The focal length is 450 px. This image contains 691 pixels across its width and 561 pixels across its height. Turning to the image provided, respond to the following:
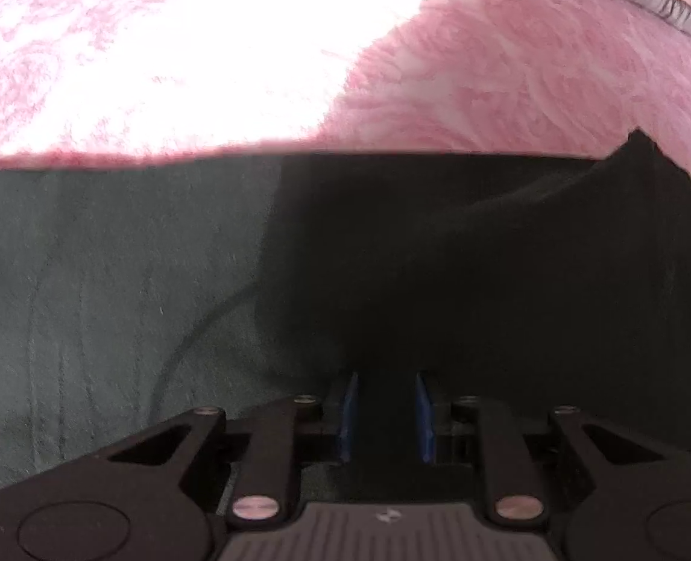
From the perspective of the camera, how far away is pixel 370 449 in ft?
0.512

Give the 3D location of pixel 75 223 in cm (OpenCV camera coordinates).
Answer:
(-12.9, -2.6, 18.5)

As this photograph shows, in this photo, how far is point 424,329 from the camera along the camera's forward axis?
173mm

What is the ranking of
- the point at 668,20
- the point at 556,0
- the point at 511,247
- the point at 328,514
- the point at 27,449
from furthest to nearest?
the point at 668,20
the point at 556,0
the point at 511,247
the point at 27,449
the point at 328,514

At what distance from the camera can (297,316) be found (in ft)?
0.569

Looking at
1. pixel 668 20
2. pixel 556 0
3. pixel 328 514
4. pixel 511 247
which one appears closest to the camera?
pixel 328 514

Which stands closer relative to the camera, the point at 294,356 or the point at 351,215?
the point at 294,356

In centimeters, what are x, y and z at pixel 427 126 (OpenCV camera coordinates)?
(5.1, -9.8, 27.3)

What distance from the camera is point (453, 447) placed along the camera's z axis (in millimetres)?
97

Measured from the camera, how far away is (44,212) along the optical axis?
0.184 metres

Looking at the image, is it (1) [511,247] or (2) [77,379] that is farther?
(1) [511,247]

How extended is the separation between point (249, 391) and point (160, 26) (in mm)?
275

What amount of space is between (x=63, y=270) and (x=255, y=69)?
0.176 m

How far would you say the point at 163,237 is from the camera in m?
0.187

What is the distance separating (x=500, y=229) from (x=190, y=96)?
19.3cm

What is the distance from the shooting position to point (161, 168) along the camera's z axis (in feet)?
0.675

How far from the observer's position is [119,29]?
0.269 metres

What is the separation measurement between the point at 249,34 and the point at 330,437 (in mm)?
291

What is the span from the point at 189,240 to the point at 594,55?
1.452ft

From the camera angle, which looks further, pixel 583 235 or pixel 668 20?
pixel 668 20

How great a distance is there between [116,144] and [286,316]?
142mm

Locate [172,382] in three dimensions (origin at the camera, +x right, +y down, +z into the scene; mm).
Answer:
(-66, 38, 160)

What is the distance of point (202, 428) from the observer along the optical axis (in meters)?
0.088
